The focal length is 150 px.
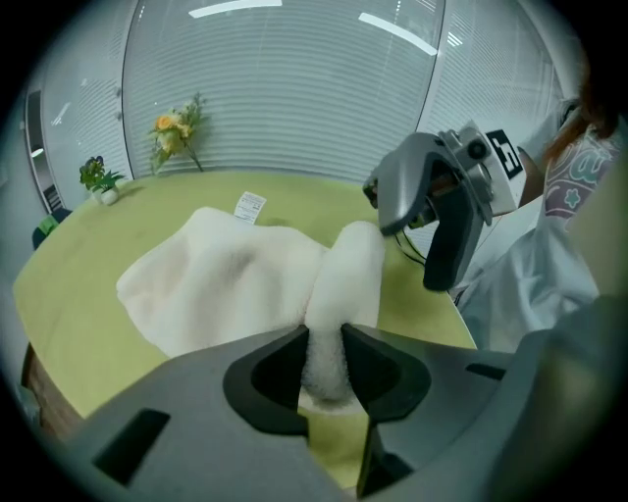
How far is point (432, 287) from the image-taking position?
88mm

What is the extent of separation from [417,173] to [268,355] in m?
0.14

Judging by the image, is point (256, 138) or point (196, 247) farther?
point (256, 138)

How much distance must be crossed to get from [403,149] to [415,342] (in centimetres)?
12.5

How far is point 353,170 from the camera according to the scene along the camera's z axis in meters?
0.47

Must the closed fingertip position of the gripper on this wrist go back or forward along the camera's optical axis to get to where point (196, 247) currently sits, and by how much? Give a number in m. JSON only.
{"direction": "forward", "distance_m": 0.022}

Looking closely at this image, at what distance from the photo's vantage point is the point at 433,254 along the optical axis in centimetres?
10.2

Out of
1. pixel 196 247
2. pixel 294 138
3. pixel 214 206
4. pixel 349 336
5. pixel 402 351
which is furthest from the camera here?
pixel 294 138

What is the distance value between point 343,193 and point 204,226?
0.36 metres

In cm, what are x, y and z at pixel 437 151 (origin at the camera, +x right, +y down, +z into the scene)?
(10.0, -8.4, 9.1)

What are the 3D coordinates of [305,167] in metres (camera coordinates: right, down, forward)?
(-0.044, -0.281, 0.453)

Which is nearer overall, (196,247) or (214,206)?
(196,247)

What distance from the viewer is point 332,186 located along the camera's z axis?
0.43m

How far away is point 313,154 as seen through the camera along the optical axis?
16.80 inches

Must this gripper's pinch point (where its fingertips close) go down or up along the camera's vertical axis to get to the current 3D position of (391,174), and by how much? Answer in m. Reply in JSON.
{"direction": "up", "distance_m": 0.105}

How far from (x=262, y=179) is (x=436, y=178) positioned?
1.322ft

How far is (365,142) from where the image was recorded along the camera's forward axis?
405mm

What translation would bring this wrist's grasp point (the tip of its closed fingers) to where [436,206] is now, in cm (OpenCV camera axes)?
(11.5, -10.1, 1.8)

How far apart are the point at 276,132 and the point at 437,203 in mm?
469

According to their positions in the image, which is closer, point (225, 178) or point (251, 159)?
point (225, 178)

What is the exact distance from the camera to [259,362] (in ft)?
0.19

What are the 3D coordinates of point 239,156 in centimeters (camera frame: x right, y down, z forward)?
(-25.7, -31.0, 40.1)

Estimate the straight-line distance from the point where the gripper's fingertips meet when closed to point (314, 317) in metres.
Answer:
0.01

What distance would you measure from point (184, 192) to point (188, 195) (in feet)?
0.09

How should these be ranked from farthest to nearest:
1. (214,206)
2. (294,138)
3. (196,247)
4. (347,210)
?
(294,138) → (347,210) → (214,206) → (196,247)

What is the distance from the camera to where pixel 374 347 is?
71mm

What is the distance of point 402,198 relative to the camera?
0.250 feet
